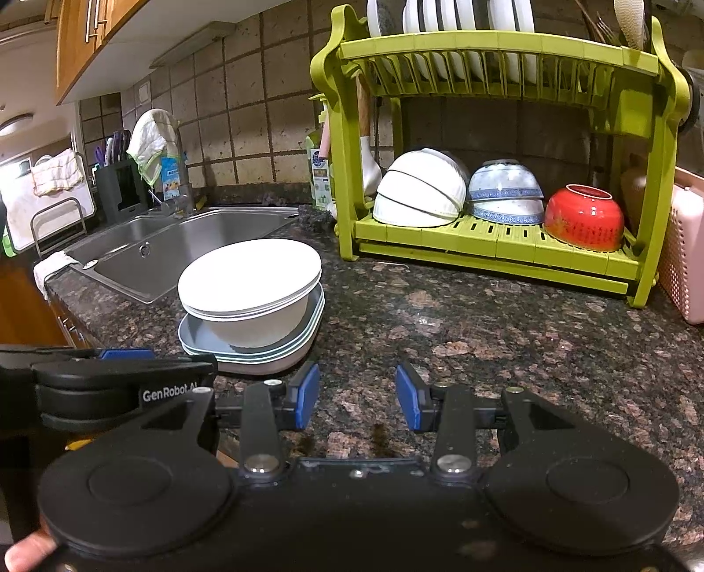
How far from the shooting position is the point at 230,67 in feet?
2.30

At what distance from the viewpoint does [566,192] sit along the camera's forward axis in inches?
13.51

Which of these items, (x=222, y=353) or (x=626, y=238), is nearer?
(x=222, y=353)

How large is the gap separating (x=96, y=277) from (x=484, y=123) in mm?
812

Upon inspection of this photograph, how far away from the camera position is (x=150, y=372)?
0.10 metres

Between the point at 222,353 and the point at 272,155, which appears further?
the point at 272,155

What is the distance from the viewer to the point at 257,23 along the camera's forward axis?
1.985ft

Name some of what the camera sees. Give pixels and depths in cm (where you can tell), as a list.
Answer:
- green rack (497, 132): 53.5 cm
- ceiling lamp (16, 123)

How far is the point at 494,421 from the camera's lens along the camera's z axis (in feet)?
0.27

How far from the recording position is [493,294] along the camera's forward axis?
0.36 m

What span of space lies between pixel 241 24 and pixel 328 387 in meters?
0.92

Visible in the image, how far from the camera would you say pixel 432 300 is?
0.35 metres

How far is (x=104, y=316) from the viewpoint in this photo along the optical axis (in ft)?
1.20

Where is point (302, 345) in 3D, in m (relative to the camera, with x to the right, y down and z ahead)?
(-0.047, 0.044, 0.257)

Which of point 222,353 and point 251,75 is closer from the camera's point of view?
point 222,353

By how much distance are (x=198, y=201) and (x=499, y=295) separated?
0.88 metres

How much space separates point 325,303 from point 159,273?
2.097ft

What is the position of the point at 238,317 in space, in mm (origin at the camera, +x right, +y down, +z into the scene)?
(-88, 20, 222)
